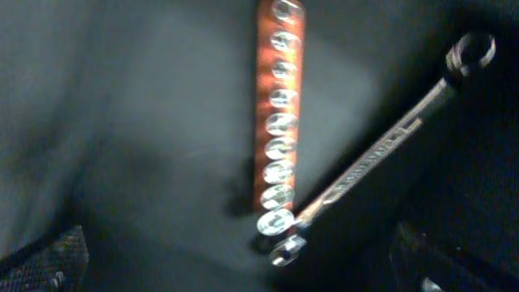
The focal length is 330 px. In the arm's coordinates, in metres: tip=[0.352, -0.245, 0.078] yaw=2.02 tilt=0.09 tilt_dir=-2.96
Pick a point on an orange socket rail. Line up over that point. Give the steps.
Orange socket rail: pixel (282, 13)
Where the gripper would land: (235, 131)
Gap right in the picture ≈ 0.020 m
Gap up in the picture ≈ 0.060 m
Picture right, in the arm's axes = (cos(yaw), sin(yaw)) = (cos(2.02), sin(2.02)) = (-0.434, 0.901)
Picture up, in the arm's axes = (-sin(yaw), cos(yaw)) = (-0.901, -0.434)
Move = gap right * picture right + gap up * picture up = 0.020 * (-0.434, 0.901) + 0.060 * (-0.901, -0.434) = (-0.063, -0.008) m
New position = tip + move = (0.352, -0.245) + (-0.063, -0.008) = (0.289, -0.253) m
Length of the move = sqrt((-0.063)^2 + (-0.008)^2) = 0.064 m
Lined up already (within 0.02 m)? 0.064 >= 0.02, so no
